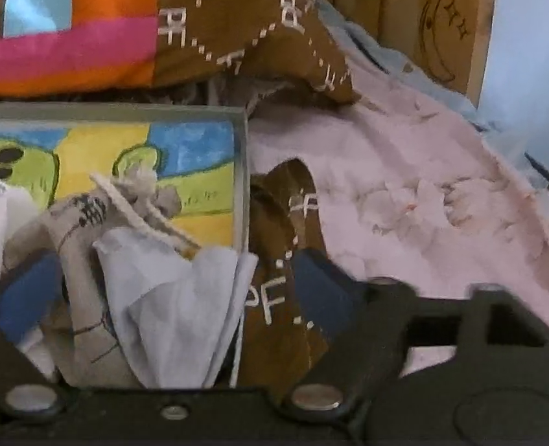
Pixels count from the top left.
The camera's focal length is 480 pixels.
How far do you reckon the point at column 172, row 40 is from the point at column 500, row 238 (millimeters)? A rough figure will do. Estimated: 255 millimeters.
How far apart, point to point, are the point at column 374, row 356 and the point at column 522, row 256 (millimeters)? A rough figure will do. It's about 250 millimeters.
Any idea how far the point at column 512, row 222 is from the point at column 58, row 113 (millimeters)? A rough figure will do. 314 millimeters
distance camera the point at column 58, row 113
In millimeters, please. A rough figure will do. About 295 millimeters.
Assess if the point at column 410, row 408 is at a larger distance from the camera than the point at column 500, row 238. No.
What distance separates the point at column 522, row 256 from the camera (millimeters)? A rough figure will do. It's 279 millimeters away.
